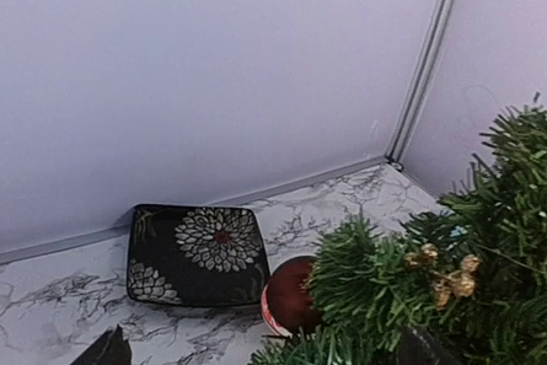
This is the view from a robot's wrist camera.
1. Where is the dark red ball at (294,312) relative to the tree at (524,275) in the image, left or right?
left
2. Imagine the robot picked up the tree at (524,275) and placed it at the dark red ball at (294,312). Would it have moved the object closer to the camera or farther from the camera?
farther
